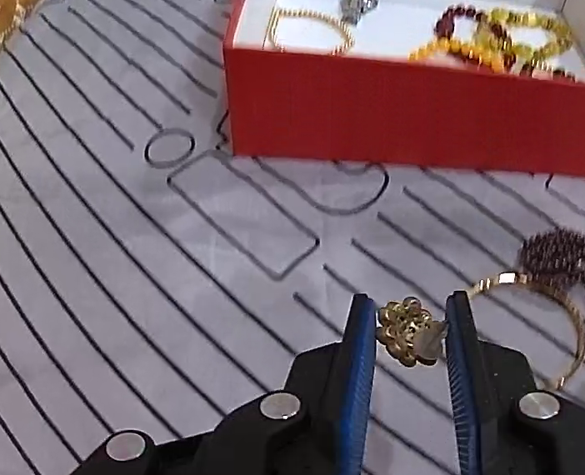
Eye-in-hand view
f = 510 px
Q1. i need the depth for the point at <575, 240>
No need to be exact.
A1. Maybe 21 cm.

Q2. i need the depth for the point at <502, 466>
No need to be exact.
A2. Maybe 7 cm.

Q3. i need the depth for the point at <472, 451>
No need to be exact.
A3. Maybe 7 cm.

Q4. i need the depth for the point at <367, 190>
No need to be exact.
A4. Maybe 24 cm.

Q5. i need the depth for the point at <521, 308>
No need to be exact.
A5. Maybe 20 cm.

Q6. i need the depth for the point at <197, 178>
No need to be exact.
A6. Maybe 24 cm.

Q7. What's the camera's distance to the point at <289, 82>? No need to be exact.
A7. Maybe 20 cm.

